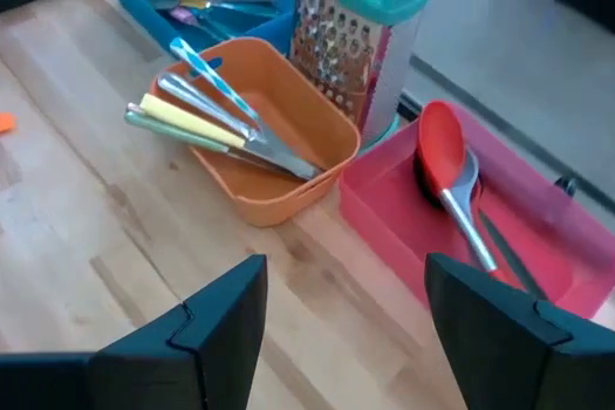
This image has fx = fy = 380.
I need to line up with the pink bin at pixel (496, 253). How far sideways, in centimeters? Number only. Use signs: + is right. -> 16
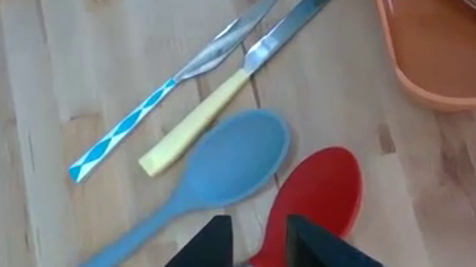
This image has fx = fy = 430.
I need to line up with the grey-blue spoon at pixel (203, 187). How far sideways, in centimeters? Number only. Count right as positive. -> -3
